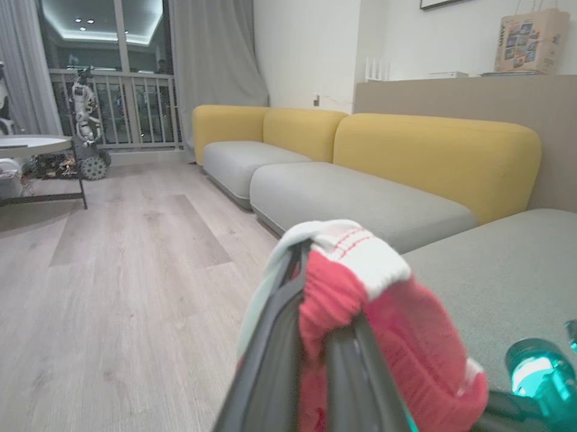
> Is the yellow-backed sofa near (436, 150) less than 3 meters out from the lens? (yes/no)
Yes
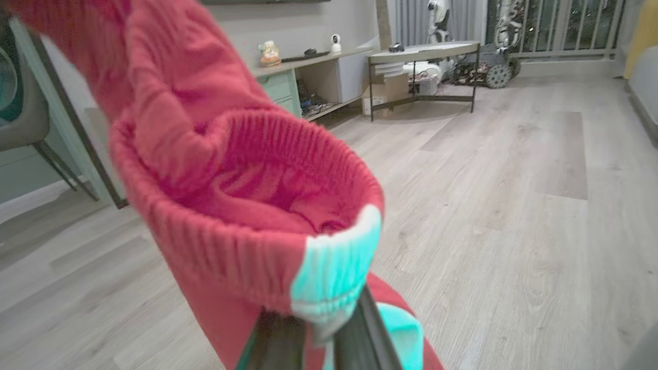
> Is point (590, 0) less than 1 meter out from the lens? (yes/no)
No
